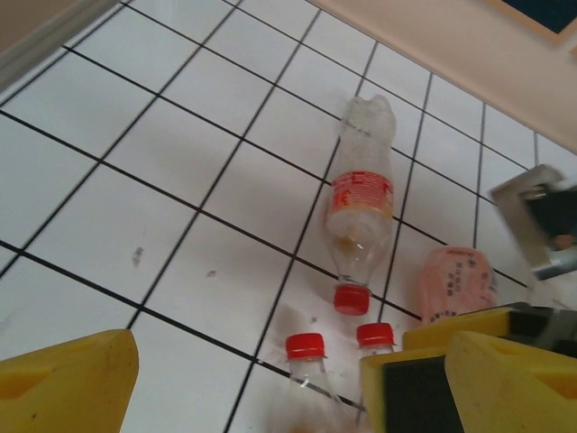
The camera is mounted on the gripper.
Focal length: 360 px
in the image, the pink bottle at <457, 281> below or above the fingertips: above
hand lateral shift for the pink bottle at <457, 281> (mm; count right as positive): 148
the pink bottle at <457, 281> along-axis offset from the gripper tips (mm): 188
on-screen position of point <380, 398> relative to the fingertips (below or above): below
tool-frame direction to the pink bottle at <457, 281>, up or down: down
